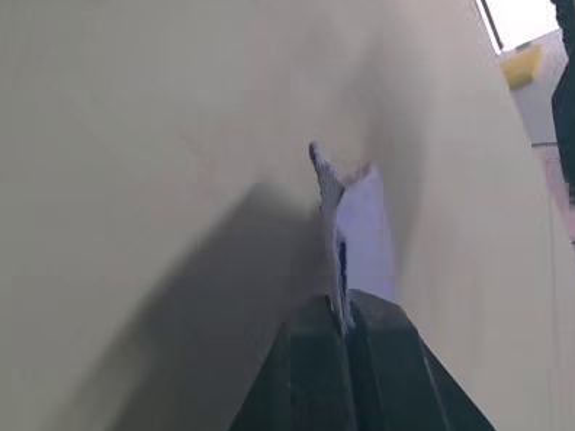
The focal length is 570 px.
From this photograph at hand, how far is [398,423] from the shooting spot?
2.49 inches

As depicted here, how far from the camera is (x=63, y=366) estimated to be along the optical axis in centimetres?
8.7

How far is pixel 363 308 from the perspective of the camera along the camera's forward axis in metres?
0.082

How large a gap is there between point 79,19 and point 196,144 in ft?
0.114

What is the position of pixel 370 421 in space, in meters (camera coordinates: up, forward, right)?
(-0.024, 0.065, 0.010)

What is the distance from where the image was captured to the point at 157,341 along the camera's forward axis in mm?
102

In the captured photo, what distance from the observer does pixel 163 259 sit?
0.110 m

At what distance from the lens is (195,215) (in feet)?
0.401

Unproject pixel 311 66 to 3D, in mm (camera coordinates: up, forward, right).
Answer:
(51, 196, 8)

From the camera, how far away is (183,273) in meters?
0.113

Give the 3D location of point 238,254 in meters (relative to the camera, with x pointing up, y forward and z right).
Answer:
(-0.009, 0.130, -0.011)

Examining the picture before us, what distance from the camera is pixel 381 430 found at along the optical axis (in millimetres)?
63

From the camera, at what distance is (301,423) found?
6.3 cm

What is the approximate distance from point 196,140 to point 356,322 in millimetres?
67
